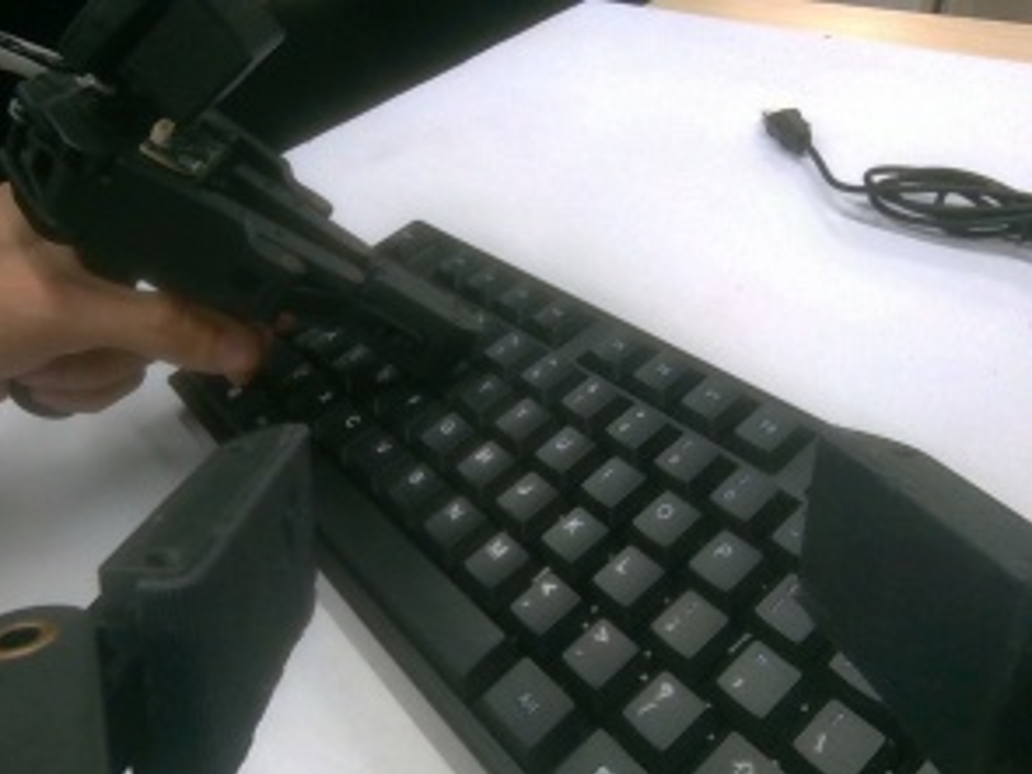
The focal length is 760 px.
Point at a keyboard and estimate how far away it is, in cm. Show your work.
Position in the image: (557, 495)
Opposite edges: (454, 733), (823, 431)
Size in the image = sqrt((823 - 454)^2 + (733 - 431)^2) = 477 px
True size: about 12.4 cm
Depth = focal length * true size / size in the image = 760 * 12.4 / 477 = 19.8 cm
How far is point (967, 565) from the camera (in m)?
0.070
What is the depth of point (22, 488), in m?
0.292
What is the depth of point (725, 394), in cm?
21.9
